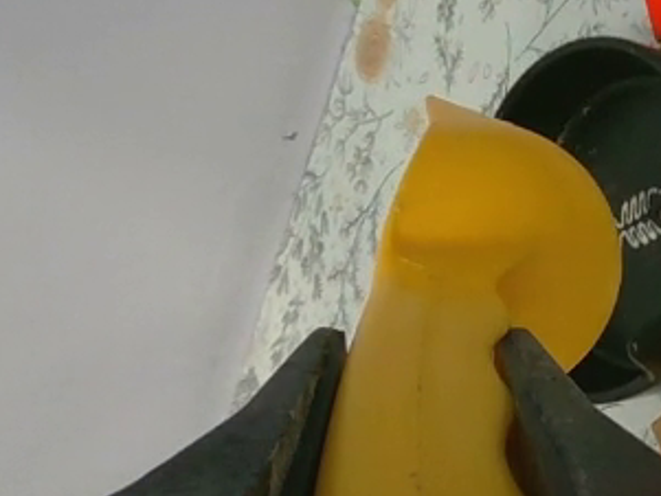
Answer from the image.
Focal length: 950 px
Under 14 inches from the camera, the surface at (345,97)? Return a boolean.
false
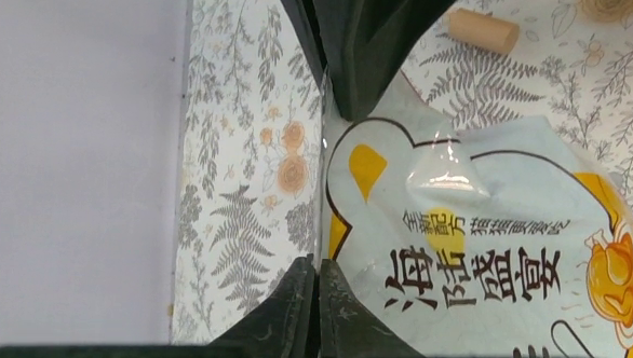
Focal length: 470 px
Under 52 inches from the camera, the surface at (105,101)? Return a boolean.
true
